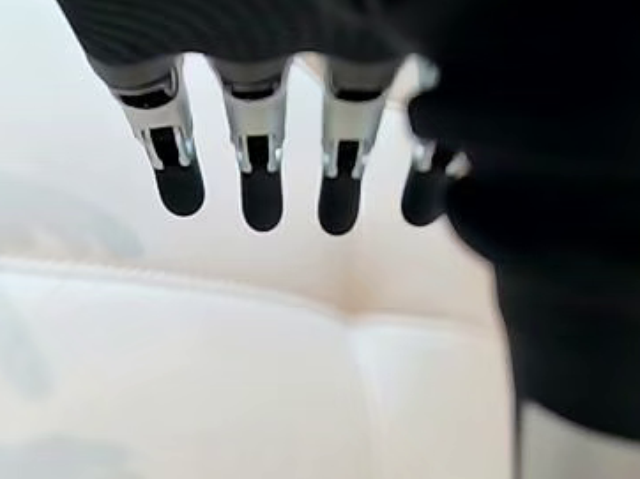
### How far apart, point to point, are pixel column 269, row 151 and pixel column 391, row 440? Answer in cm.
23.8 centimeters

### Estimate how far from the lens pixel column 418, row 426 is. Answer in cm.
36.0 centimeters

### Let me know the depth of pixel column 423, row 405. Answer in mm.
368 millimeters

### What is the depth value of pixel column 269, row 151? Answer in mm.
177 millimeters

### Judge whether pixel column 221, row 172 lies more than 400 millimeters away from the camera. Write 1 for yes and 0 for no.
0

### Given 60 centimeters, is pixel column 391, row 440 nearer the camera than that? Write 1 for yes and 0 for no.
1

